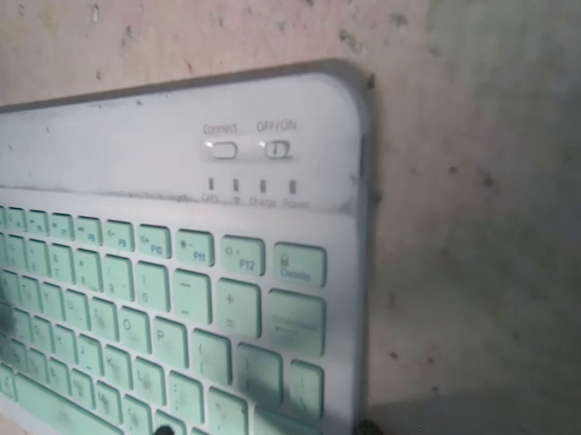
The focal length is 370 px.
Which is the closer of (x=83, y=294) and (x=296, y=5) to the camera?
(x=296, y=5)

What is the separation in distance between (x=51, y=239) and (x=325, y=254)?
4.49 inches

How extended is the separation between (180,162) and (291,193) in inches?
1.41

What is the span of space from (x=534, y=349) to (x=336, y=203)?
1.85 inches

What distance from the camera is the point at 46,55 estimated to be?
5.03 inches

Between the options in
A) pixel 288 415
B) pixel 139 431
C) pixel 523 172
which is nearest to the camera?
pixel 523 172

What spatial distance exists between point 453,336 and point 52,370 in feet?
0.523

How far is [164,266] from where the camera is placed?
11.0cm

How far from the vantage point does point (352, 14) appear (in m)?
0.082

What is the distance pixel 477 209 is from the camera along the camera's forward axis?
78 millimetres

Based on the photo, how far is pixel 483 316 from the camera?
0.081 metres

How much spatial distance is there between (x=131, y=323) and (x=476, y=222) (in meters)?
0.106

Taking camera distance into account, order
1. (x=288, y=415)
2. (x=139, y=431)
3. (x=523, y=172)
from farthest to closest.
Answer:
(x=139, y=431)
(x=288, y=415)
(x=523, y=172)

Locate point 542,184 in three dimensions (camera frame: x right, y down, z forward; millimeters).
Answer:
(46, -6, 73)

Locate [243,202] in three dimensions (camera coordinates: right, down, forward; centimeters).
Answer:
(-1.2, -0.3, 9.4)

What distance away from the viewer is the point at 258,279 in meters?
0.095

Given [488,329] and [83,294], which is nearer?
[488,329]

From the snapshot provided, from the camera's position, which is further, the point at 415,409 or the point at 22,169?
the point at 22,169

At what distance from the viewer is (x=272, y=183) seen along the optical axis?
0.089m

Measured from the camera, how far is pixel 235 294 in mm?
99

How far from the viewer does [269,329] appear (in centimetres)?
9.6

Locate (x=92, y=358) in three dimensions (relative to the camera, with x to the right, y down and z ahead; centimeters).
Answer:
(-7.7, 5.1, 13.4)

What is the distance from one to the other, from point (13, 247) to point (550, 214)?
187 mm
